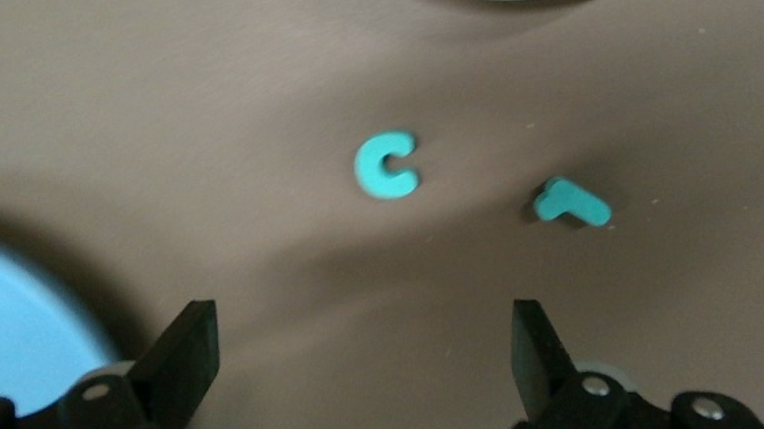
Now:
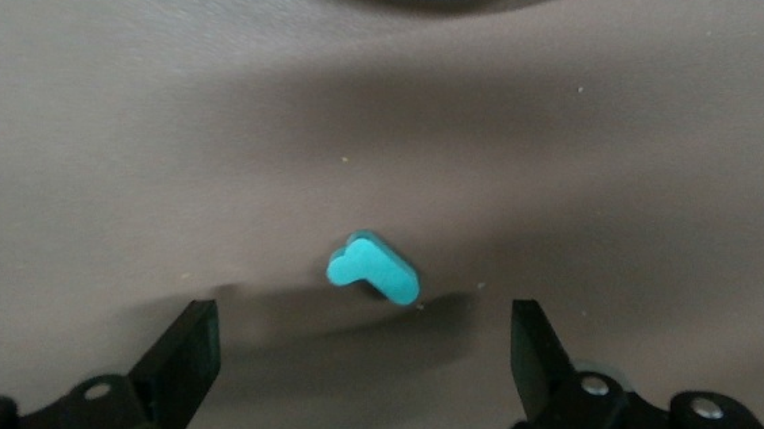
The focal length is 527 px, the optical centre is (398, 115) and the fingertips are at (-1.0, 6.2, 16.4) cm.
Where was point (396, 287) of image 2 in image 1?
[592, 213]
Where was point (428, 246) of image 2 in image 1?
[612, 174]
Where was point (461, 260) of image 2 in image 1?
[637, 183]
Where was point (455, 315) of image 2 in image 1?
[641, 228]
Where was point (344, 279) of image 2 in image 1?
[551, 214]
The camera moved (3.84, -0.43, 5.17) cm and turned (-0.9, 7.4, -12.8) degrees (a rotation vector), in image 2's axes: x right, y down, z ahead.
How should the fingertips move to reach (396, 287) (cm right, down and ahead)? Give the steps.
In image 1: (592, 213)
Lens distortion: small
With the camera's turn undone = (592, 213) rotated by (0.9, -7.4, 12.8) degrees = (494, 233)
Shift in x = 494 - 396 = 98 px
Pixels from centre = 494 - 398 = 96 px
Depth = (focal length * move right - pixels from centre * move ahead) / shift = (527 * 3.84 - 96 * 5.17) / 98 = (2023.68 - 496.32) / 98 = 1527.36 / 98 = 15.6 cm
Right of the camera = (x - centre x) * depth / focal length = (396 - 398) * 15.6 / 527 = -0.1 cm
Down from the camera = (y - centre y) * depth / focal length = (287 - 115) * 15.6 / 527 = 5.1 cm
From the fingertips = (right, down, depth) - fingertips = (-0.1, 5.1, 15.6) - (-1.0, 6.2, 16.4) = (0.9, -1.1, -0.8) cm
Between the fingers? maybe
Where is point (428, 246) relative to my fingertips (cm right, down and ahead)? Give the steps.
In image 1: (612, 174)
Lens distortion: small
With the camera's turn undone = (612, 174) rotated by (0.9, -7.4, 12.8) degrees = (520, 200)
Shift in x = 520 - 428 = 92 px
Pixels from centre = 520 - 398 = 122 px
Depth = (focal length * move right - pixels from centre * move ahead) / shift = (527 * 3.84 - 122 * 5.17) / 92 = (2023.68 - 630.74) / 92 = 1392.94 / 92 = 15.1 cm
Right of the camera = (x - centre x) * depth / focal length = (428 - 398) * 15.1 / 527 = 0.9 cm
Down from the camera = (y - centre y) * depth / focal length = (246 - 115) * 15.1 / 527 = 3.8 cm
From the fingertips = (right, down, depth) - fingertips = (0.9, 3.8, 15.1) - (-1.0, 6.2, 16.4) = (1.9, -2.4, -1.3) cm
Between the fingers? no
